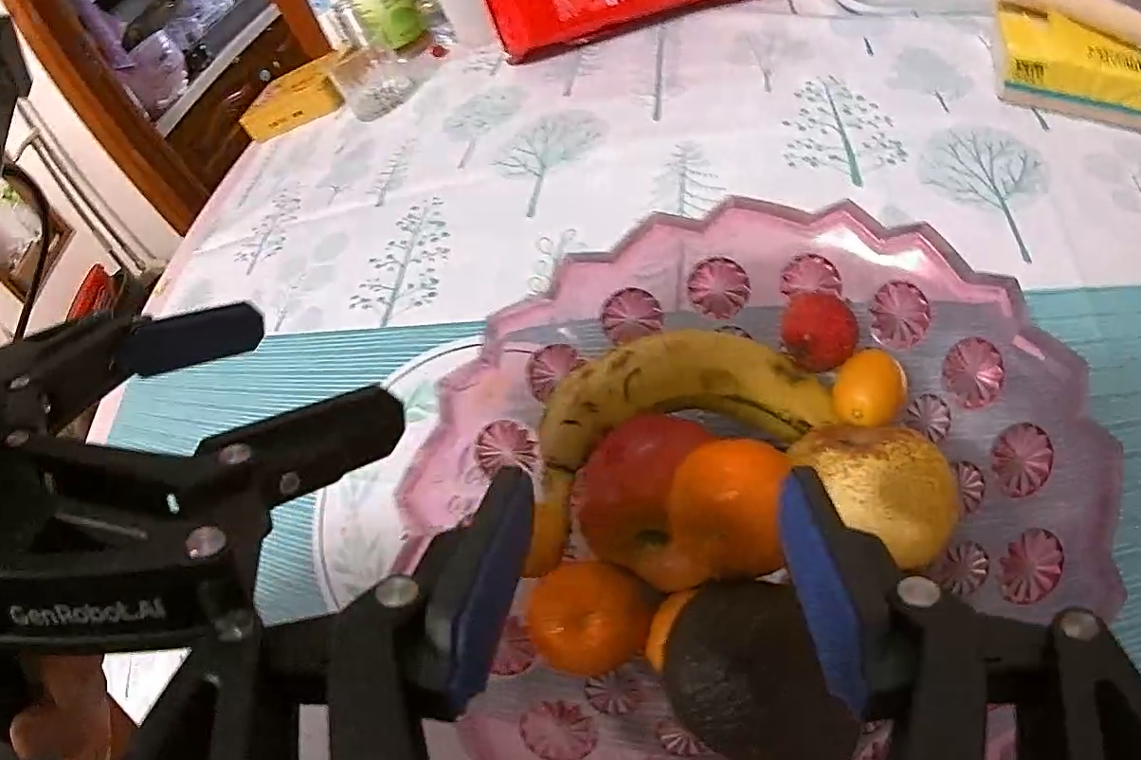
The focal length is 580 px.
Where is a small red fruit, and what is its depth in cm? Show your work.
Location: (819, 328)
Edge pixels: (781, 332), (858, 332)
Span in the image = 858 - 781 = 77 px
Actual span ≈ 3.3 cm
Distance = focal length · actual span / span in the image = 580 · 3.3 / 77 = 24.9 cm
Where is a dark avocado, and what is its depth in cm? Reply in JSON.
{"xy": [745, 683], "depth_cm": 13.7}
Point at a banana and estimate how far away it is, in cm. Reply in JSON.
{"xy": [677, 370], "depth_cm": 24.2}
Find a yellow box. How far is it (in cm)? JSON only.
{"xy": [1056, 63], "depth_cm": 31.1}
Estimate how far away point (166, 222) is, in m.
1.070
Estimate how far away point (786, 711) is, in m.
0.132
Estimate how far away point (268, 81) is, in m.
1.377
